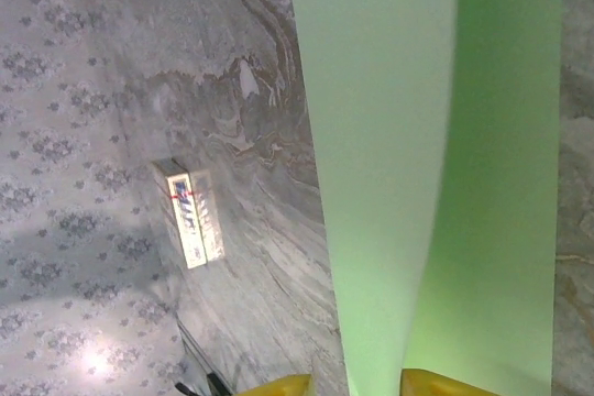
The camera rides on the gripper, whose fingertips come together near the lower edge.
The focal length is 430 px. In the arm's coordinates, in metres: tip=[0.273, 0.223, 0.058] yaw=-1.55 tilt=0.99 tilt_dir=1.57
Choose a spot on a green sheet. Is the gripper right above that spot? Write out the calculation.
Green sheet: at (397, 94)
Spot straight below the gripper: (494, 321)
Gap right in the picture ≈ -0.041 m
Gap up in the picture ≈ 0.055 m
Picture right, in the arm's axes = (cos(yaw), sin(yaw)) = (cos(-1.55), sin(-1.55)) = (0.021, -1.000)
Picture up, in the arm's axes = (-sin(yaw), cos(yaw)) = (1.000, 0.021)
Move = gap right * picture right + gap up * picture up = -0.041 * (0.021, -1.000) + 0.055 * (1.000, 0.021) = (0.054, 0.042) m
New position = tip + move = (0.273, 0.223) + (0.054, 0.042) = (0.327, 0.265) m
Length of the move = sqrt(0.054^2 + 0.042^2) = 0.068 m
Lined up (within 0.02 m)? 0.068 >= 0.02, so no
